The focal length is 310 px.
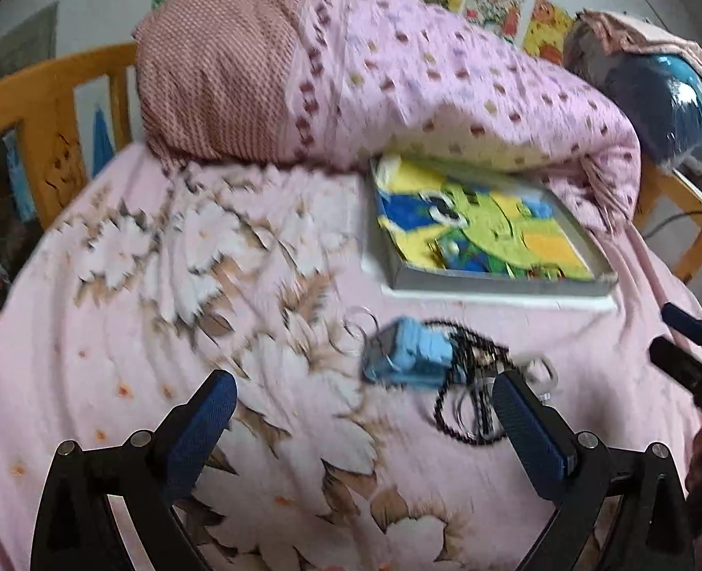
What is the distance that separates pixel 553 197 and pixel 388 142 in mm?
335

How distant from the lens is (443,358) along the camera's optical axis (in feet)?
0.651

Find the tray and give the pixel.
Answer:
(501, 286)

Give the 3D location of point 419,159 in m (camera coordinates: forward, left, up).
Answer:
(0.438, -0.105, 0.194)

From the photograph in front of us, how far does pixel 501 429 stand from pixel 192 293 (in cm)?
27.6

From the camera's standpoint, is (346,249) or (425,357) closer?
(425,357)

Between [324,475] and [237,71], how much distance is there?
0.429 m

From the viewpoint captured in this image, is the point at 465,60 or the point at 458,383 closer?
the point at 458,383

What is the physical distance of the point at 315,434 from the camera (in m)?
0.185

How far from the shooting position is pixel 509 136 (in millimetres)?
350

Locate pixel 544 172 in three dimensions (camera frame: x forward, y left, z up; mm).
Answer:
(476, -368, 218)

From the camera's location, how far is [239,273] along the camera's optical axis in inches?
10.64

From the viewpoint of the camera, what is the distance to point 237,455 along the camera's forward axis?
16.3cm

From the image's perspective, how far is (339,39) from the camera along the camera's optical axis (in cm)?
31.1

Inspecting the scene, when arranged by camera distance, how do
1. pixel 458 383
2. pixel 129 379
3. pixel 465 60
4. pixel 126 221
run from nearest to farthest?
pixel 129 379 < pixel 458 383 < pixel 126 221 < pixel 465 60

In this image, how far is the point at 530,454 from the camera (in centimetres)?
6.9

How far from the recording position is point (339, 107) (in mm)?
331

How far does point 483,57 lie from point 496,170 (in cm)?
19.8
